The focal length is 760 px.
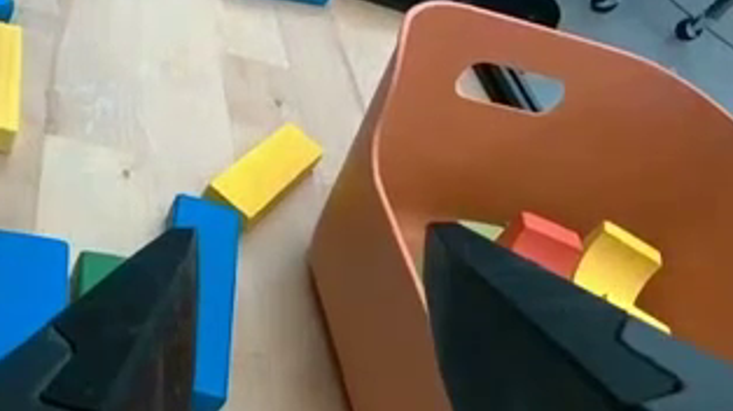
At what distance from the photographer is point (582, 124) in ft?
1.246

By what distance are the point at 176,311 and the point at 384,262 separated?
18.8cm

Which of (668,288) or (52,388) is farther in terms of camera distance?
(668,288)

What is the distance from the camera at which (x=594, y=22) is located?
127.19 inches

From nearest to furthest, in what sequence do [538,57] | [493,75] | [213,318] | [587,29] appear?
[213,318], [538,57], [493,75], [587,29]

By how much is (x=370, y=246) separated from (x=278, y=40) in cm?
22.1

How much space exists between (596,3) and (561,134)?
10.647 ft

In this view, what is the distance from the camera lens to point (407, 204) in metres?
0.387

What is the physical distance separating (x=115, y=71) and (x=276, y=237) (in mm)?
120

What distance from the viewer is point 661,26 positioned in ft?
11.827

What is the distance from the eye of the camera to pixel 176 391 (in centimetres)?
9.2

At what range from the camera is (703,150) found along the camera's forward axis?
378 millimetres

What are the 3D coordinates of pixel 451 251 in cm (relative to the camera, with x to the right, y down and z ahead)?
(1.0, 0.5, 10.0)

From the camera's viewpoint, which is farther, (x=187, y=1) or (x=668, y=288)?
(x=187, y=1)

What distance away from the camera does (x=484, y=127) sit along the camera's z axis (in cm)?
36.7

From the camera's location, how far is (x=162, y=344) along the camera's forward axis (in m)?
0.082

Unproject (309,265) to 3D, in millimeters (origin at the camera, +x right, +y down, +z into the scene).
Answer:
(-26, 26, 338)

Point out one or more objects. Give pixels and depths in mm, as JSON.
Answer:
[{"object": "orange bin", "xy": [720, 255], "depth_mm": 379}]
